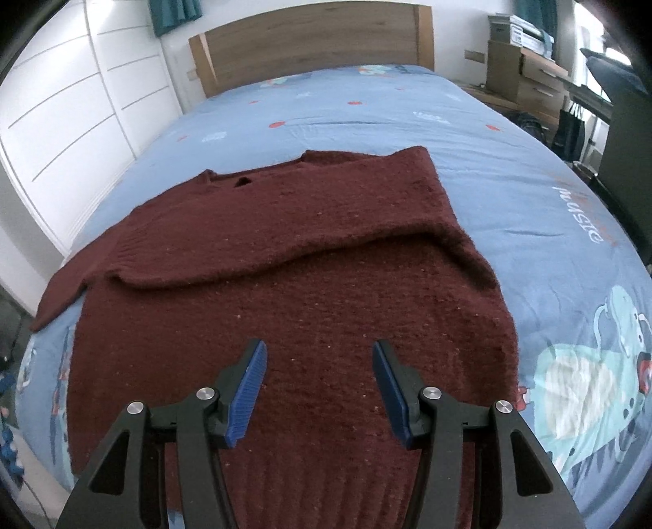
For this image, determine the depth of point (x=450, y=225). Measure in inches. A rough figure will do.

Somewhere near 8 inches.

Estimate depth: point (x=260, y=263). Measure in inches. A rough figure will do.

The camera is 9 inches from point (x=260, y=263).

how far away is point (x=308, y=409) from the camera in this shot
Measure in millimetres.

Close to 153 millimetres.

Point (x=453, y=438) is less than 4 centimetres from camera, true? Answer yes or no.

No.

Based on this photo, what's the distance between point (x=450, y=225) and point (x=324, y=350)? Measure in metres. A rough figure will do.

~0.15 metres

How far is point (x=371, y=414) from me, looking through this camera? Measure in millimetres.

It's about 145 millimetres away.

